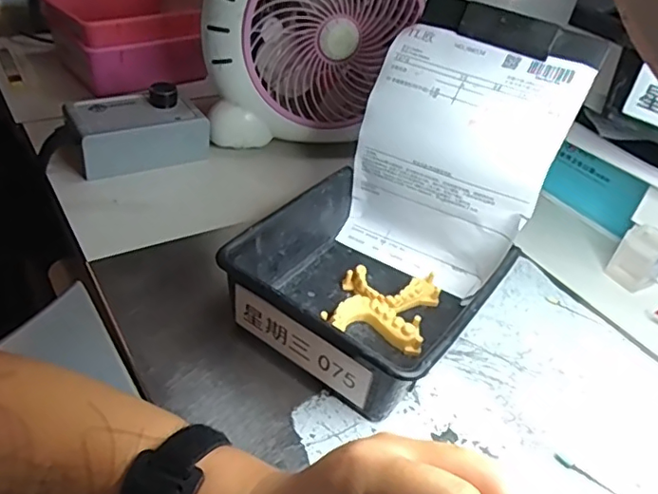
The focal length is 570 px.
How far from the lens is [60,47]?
2.491 feet

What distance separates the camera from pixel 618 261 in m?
0.551

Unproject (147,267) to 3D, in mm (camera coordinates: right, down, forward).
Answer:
(-155, 17, 478)

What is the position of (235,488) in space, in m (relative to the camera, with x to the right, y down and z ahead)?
(-0.044, 0.114, 0.268)

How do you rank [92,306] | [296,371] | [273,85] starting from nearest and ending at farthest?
[296,371]
[92,306]
[273,85]

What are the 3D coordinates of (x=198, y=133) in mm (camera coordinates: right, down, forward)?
(-139, -121, 601)

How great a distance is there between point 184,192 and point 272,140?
124 millimetres

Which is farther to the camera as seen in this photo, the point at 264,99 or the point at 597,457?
the point at 264,99

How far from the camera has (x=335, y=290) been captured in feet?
1.555

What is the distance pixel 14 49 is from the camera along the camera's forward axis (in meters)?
0.744

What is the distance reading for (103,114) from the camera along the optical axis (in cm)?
57.5

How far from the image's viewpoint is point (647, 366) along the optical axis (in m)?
0.469

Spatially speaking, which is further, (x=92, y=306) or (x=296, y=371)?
(x=92, y=306)

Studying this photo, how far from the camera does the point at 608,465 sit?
1.278 feet

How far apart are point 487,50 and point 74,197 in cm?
39.9

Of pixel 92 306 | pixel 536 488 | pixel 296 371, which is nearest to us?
pixel 536 488

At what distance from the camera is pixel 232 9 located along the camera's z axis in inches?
21.82

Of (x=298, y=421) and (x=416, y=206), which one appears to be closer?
(x=298, y=421)

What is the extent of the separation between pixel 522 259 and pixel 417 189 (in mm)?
143

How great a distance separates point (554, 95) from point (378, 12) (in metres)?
0.246

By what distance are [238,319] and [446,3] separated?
294 mm

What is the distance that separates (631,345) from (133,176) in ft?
1.571

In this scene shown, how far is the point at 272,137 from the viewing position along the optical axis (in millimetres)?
649
